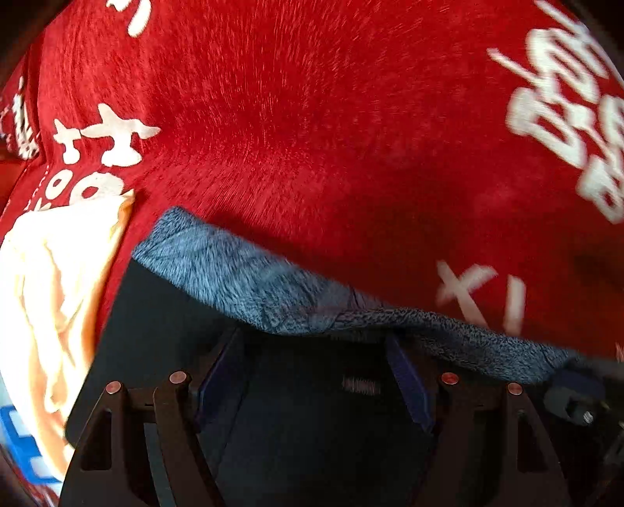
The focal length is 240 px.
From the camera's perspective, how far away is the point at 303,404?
0.341ft

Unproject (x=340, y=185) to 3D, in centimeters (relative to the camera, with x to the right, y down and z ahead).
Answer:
(2.1, -6.3, 18.0)

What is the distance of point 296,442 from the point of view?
0.314ft

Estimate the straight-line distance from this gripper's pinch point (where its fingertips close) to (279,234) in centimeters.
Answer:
7.0

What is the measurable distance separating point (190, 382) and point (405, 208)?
180mm

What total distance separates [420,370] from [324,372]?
5.1 cm

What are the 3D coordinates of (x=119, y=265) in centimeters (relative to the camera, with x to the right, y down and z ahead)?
(-15.6, -0.1, 14.8)

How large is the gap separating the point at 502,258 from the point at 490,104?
12.8 centimetres

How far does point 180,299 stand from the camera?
11.6cm

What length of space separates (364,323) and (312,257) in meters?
0.07

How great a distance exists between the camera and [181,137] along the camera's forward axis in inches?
7.25

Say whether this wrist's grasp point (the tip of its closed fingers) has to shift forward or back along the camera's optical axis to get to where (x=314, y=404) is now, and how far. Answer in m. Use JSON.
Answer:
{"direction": "back", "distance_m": 0.026}

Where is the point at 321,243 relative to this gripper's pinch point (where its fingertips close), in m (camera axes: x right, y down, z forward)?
(0.005, -0.050, 0.033)

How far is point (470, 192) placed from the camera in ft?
0.51

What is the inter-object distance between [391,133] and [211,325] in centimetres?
16.3

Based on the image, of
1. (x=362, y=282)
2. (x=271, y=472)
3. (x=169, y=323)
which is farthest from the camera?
(x=362, y=282)

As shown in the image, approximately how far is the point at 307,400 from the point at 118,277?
16.5cm

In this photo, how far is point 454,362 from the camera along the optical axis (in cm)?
9.9

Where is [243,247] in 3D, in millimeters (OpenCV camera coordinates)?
(-35, -9, 115)

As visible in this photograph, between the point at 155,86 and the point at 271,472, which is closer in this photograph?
the point at 271,472

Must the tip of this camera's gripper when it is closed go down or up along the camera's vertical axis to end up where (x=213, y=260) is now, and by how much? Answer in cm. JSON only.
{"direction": "up", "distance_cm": 3.7}

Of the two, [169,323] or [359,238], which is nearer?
[169,323]

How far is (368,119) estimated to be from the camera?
137mm

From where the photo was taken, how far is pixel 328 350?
114mm

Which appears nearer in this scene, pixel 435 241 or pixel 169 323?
pixel 169 323

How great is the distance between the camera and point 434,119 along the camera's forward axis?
12.0 centimetres

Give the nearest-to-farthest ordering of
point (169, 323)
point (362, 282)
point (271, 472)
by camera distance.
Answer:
point (271, 472), point (169, 323), point (362, 282)
